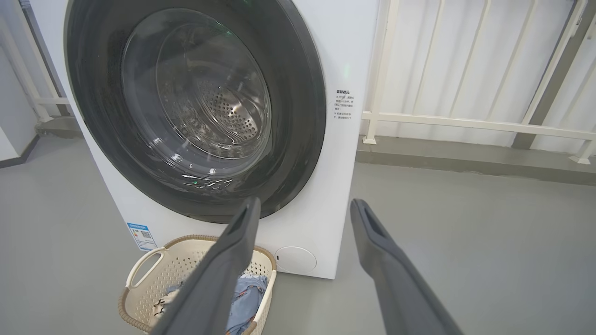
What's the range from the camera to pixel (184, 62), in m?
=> Looks like 0.425 m.
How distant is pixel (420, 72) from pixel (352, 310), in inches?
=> Close to 41.7 in.
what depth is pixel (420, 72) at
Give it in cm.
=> Depth: 109.1 cm.
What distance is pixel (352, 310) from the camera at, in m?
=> It's roughly 0.540 m from the lens.
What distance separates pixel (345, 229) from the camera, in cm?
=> 76.6 cm from the camera.
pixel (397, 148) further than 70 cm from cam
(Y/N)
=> Y
